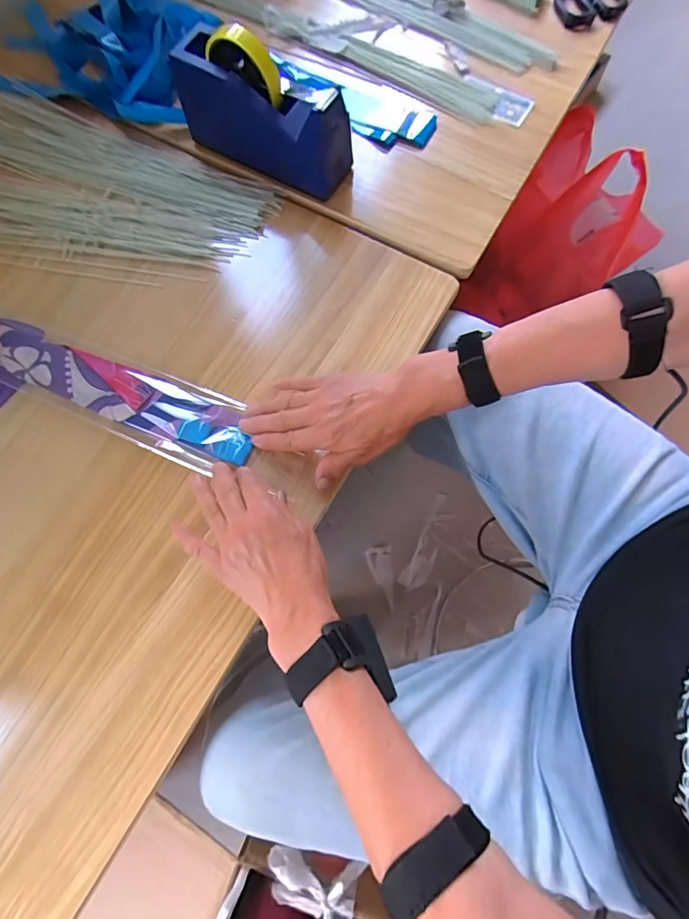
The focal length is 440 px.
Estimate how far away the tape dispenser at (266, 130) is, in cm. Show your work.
Edges: (171, 69), (352, 160)
Actual span ≈ 22.9 cm
Apparent span = √((352 − 171)² + (160 − 69)²) = 203 px
Distance = focal length × actual span / apparent span = 440 × 22.9 / 203 = 49.6 cm
